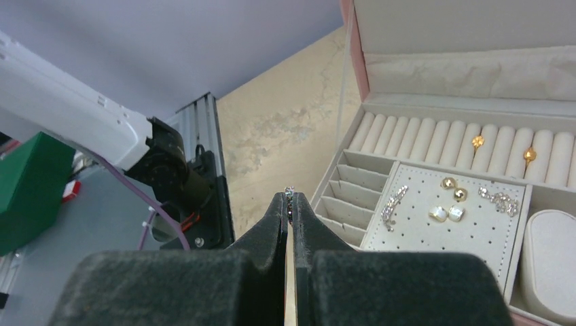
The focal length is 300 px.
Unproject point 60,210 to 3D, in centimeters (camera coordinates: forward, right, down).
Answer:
(67.7, -54.0, 9.8)

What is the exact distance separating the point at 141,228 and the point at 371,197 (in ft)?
1.38

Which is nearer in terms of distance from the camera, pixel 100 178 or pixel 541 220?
pixel 541 220

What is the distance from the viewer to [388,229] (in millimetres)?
258

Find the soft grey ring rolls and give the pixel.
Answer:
(421, 139)

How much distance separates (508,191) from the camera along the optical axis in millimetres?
237

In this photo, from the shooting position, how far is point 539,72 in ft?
0.80

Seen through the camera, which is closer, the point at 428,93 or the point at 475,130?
the point at 475,130

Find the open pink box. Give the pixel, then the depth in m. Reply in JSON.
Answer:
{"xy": [362, 64], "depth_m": 0.330}

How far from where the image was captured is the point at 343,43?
572 mm

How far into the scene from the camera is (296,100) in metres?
0.54

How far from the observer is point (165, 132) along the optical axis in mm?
404

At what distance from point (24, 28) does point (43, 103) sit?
1.115ft

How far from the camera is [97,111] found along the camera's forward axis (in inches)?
12.73

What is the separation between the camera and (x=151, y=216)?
0.52 meters

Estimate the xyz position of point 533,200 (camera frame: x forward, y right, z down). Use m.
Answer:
(0.237, 0.195, 0.026)

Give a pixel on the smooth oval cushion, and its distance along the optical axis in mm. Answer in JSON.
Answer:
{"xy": [550, 261], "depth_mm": 193}

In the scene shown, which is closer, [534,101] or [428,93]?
[534,101]

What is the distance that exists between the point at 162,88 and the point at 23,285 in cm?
47.9

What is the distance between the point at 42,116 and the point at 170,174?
14.5 cm
